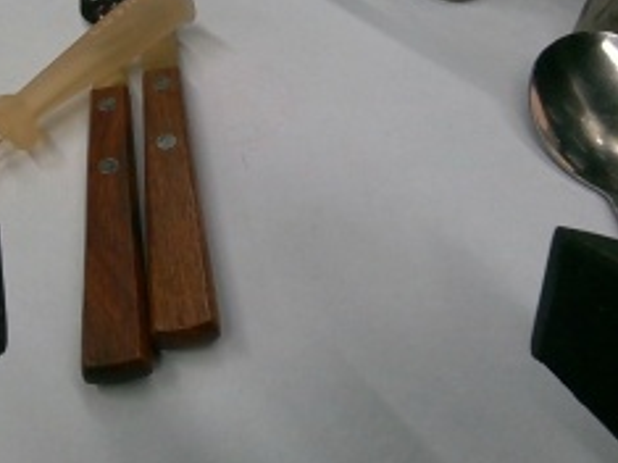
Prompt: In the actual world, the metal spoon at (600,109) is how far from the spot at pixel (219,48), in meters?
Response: 0.121 meters

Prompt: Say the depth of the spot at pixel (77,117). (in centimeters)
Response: 18.0 centimeters

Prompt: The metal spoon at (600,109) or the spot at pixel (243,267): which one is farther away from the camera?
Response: the metal spoon at (600,109)

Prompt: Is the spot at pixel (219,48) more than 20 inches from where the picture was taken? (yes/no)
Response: no

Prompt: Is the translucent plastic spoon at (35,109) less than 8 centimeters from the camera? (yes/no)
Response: no

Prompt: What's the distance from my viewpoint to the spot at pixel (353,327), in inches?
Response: 5.6 inches

